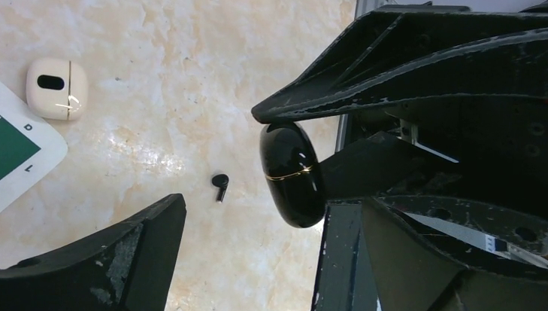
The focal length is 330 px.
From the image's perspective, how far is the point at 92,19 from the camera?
32.3 centimetres

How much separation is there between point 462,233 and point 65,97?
0.692 meters

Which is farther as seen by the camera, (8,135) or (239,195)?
(239,195)

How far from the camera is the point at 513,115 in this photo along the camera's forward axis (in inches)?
5.12

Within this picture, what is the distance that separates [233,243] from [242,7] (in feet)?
1.015

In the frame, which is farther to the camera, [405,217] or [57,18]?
[57,18]

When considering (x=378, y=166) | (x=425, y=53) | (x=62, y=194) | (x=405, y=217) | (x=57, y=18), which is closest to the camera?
(x=405, y=217)

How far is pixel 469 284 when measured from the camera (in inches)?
2.62

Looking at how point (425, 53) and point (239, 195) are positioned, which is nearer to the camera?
point (425, 53)

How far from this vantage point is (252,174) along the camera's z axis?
15.61 inches

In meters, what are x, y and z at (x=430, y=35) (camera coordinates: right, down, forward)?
(0.065, -0.050, 0.137)

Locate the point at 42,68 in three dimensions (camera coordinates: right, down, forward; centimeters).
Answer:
(-19.4, -7.3, 26.8)

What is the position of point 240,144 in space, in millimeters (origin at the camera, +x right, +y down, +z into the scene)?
(-41, -13, 395)

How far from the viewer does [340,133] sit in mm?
506

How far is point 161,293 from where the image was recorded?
0.391 feet

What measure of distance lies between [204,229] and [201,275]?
48mm

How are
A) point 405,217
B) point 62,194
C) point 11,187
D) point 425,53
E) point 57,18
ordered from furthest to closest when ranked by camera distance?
point 57,18 → point 62,194 → point 11,187 → point 425,53 → point 405,217

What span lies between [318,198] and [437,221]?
0.555 m

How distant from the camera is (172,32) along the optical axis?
37.2cm

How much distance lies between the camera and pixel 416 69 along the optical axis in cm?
11.9

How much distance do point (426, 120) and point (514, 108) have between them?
0.143 ft

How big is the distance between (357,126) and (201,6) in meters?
0.285

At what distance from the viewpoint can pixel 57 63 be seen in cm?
27.5
